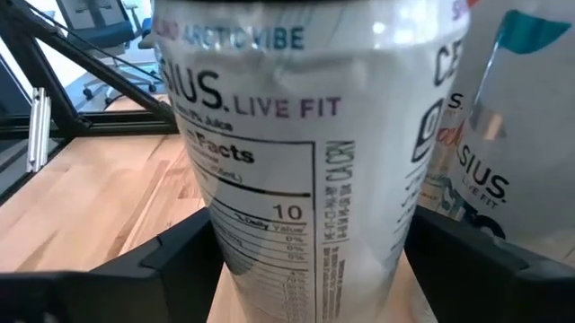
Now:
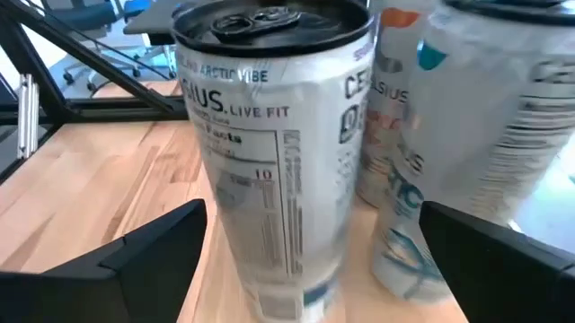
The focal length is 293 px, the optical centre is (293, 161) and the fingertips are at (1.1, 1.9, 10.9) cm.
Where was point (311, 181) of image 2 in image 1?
[364, 222]
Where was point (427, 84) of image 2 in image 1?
[519, 75]
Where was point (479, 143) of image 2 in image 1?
out of view
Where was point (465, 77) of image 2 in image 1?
out of view
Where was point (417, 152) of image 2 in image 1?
[496, 172]
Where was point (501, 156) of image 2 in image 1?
out of view
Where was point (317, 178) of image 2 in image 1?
[374, 218]
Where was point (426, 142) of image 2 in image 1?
[510, 157]
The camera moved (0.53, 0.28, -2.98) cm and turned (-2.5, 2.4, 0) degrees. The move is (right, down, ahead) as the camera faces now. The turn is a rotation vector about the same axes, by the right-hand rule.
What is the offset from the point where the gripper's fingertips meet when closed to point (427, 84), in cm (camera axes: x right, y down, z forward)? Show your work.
Same point in image 1: (519, 75)
Lens distortion: small
With the camera's turn undone = (519, 75) rotated by (2.5, -2.4, 0) degrees = (503, 64)
Shift in x = 503 - 427 = 76 px
Pixels from centre = 503 - 293 = 210 px
Depth = (focal length * move right - pixels from centre * move ahead) / shift = (293 * 0.53 - 210 * (-2.98)) / 76 = (155.29 - (-625.8)) / 76 = 781.09 / 76 = 10.3 cm
Right of the camera = (x - centre x) * depth / focal length = (427 - 293) * 10.3 / 293 = 4.7 cm
Down from the camera = (y - centre y) * depth / focal length = (84 - 161) * 10.3 / 293 = -2.7 cm
From the fingertips = (right, down, depth) - fingertips = (4.7, -2.7, 10.3) - (1.1, 1.9, 10.9) = (3.6, -4.6, -0.6) cm
Is that point where the fingertips would close? no
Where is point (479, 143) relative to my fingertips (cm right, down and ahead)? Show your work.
Same point in image 1: out of view, so can't triangulate
Depth by eye ≈ 9.7 cm
Right of the camera = (x - centre x) * depth / focal length = (479 - 293) * 9.7 / 293 = 6.2 cm
Down from the camera = (y - centre y) * depth / focal length = (143 - 161) * 9.7 / 293 = -0.6 cm
From the fingertips = (right, down, depth) - fingertips = (6.2, -0.6, 9.7) - (1.1, 1.9, 10.9) = (5.1, -2.5, -1.2) cm
Is that point where the fingertips would close? no
